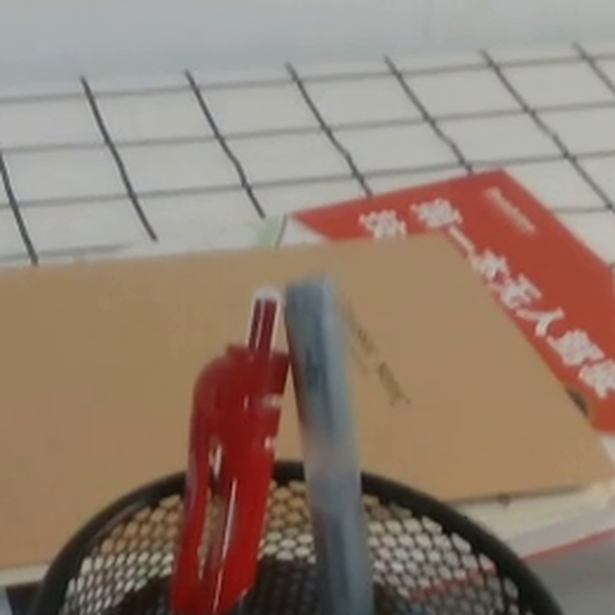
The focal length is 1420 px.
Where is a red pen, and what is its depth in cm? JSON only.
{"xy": [238, 388], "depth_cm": 24.3}
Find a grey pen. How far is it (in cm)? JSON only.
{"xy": [313, 301], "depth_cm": 24.0}
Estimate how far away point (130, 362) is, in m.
0.45
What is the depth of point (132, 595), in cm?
25.7
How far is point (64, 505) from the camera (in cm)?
39.6
